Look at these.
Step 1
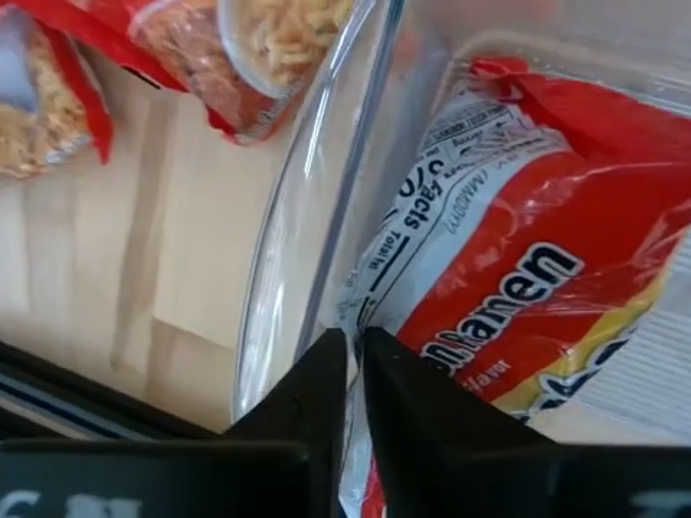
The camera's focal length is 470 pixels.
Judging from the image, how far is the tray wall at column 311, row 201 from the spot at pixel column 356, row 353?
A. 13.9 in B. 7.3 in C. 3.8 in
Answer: C
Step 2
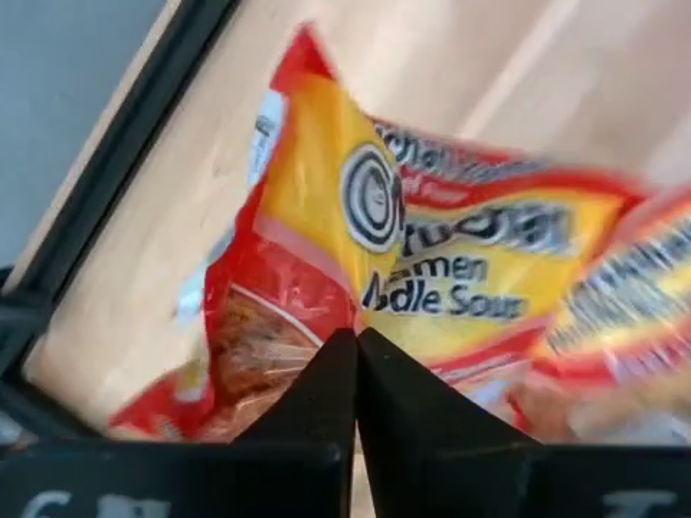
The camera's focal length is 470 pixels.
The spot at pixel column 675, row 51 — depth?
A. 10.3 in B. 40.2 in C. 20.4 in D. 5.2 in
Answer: A
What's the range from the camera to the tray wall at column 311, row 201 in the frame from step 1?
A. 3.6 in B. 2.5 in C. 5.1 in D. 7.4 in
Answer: D
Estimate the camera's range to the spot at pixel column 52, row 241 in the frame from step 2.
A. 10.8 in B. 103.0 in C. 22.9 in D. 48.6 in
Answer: A
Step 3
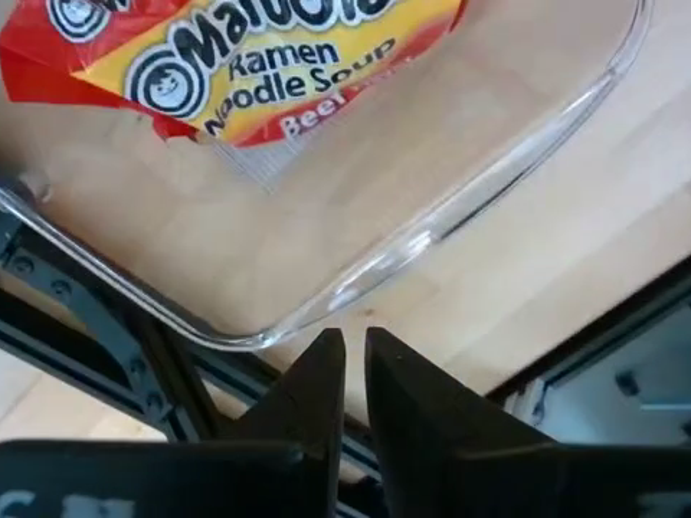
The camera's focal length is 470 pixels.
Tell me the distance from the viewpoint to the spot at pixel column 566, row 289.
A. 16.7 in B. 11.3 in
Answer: B
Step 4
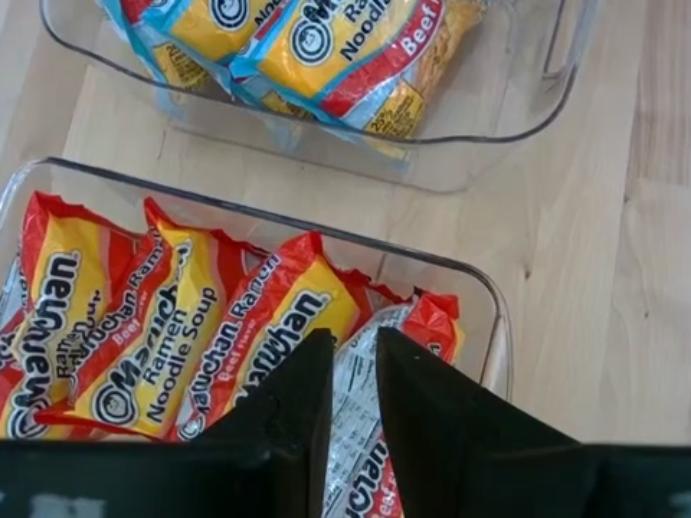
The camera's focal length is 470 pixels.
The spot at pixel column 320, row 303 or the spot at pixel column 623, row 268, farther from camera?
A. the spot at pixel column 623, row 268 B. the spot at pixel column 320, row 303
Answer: A
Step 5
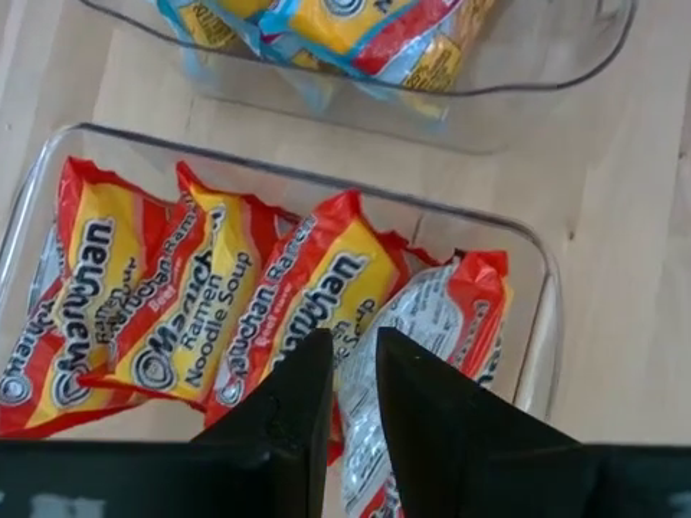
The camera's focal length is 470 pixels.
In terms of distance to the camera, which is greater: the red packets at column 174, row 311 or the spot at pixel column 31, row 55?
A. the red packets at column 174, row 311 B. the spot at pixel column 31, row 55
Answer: B
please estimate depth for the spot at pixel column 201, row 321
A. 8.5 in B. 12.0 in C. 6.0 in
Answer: A
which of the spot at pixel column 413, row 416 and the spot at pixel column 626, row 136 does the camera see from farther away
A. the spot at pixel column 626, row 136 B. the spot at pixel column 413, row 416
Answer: A
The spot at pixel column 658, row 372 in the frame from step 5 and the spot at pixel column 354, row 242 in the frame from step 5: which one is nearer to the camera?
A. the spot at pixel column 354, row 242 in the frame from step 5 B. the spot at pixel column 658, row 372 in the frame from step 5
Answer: A
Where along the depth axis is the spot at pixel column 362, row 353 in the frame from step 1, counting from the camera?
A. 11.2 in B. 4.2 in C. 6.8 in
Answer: B
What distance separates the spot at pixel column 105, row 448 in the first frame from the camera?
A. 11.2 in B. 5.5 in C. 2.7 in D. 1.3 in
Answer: D
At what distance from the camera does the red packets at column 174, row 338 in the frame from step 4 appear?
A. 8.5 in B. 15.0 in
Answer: A
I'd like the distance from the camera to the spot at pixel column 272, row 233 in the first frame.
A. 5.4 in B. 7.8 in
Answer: B
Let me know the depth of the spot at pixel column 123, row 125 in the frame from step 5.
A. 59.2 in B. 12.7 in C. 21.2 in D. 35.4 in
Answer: B
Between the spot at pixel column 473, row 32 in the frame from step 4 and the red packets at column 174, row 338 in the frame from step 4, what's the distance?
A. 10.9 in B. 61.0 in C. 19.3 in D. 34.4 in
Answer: A
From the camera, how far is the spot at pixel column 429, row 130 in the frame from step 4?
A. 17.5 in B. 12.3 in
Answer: B
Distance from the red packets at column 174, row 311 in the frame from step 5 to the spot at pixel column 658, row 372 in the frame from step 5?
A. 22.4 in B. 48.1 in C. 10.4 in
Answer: C
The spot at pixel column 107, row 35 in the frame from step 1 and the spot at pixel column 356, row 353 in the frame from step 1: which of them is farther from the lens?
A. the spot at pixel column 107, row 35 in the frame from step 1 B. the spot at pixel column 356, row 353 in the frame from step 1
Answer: A
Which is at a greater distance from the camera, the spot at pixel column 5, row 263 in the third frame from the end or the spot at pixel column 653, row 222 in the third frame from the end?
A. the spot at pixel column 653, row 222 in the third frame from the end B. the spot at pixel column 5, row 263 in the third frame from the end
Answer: A
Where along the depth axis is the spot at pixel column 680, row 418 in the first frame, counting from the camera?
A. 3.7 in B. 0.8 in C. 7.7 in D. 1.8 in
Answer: C
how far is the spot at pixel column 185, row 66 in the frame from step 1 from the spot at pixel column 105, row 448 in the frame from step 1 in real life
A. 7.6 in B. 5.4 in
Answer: B
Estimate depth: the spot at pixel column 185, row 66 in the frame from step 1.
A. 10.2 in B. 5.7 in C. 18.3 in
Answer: B
